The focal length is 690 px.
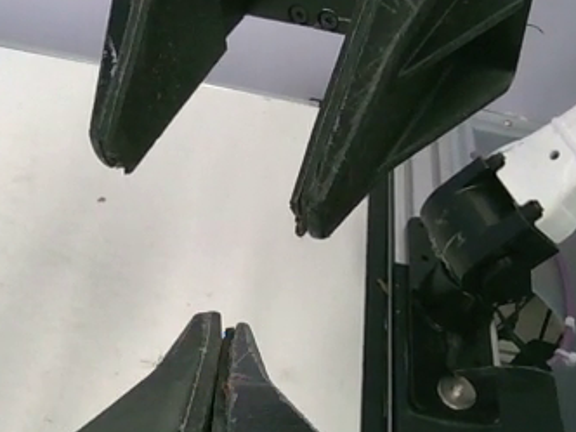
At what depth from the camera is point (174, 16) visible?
16.9 cm

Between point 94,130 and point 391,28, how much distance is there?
75 mm

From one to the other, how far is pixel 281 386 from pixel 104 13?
46.4 centimetres

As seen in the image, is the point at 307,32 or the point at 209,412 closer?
the point at 209,412

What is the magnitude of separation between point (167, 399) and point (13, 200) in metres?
0.542

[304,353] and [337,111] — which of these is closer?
[337,111]

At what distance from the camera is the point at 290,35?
2.466 feet

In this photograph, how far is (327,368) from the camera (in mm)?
532

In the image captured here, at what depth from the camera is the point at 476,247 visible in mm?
484

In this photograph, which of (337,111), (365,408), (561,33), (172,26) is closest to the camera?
(337,111)

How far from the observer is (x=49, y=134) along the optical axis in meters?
0.648

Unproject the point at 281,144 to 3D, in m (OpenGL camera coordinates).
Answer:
(-0.007, 0.071, -0.696)

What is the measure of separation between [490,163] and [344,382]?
0.195 m

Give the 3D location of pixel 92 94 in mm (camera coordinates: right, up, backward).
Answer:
(-201, 124, -697)

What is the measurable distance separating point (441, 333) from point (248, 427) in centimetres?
49.8

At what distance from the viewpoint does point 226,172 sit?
656mm

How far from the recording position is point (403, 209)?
671 mm

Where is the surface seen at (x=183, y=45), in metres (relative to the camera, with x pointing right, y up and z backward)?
(-0.027, 0.043, -0.175)

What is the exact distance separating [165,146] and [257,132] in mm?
97

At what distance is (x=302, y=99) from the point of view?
30.69 inches

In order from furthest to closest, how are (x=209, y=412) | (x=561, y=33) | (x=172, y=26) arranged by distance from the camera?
(x=561, y=33)
(x=172, y=26)
(x=209, y=412)

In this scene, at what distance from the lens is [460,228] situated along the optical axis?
0.496 metres
